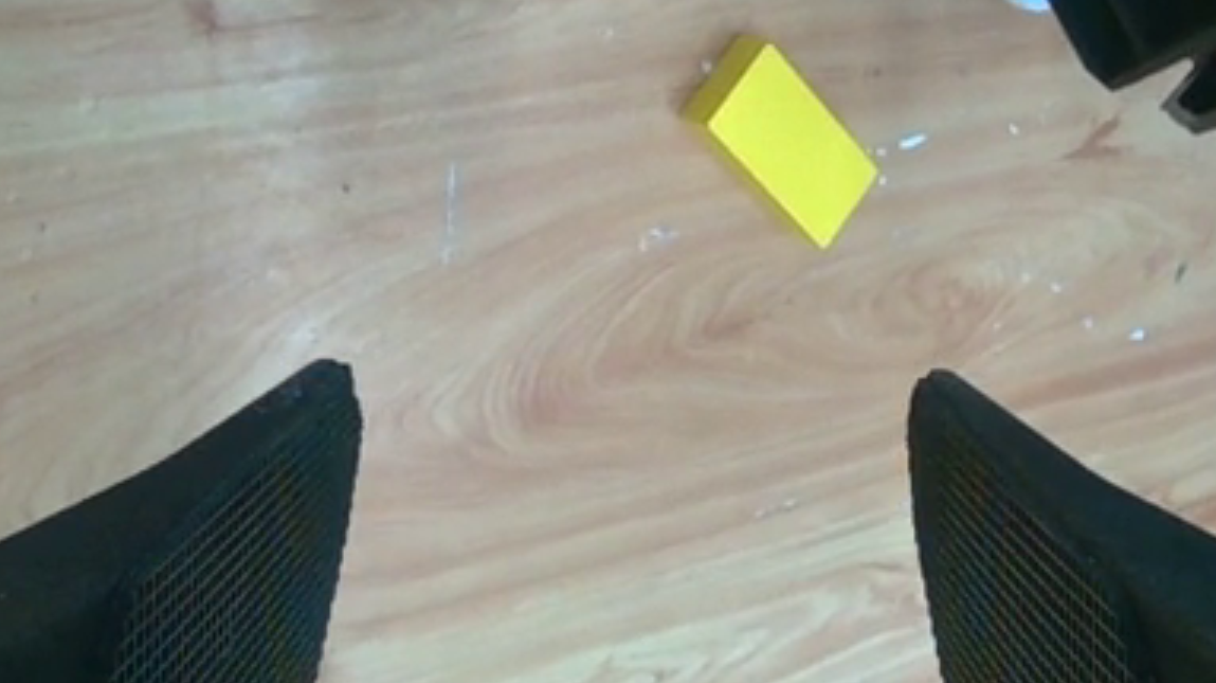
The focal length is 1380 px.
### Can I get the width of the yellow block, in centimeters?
Maybe 2.6 cm.

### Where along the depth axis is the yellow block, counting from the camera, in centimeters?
Depth: 31.9 cm.

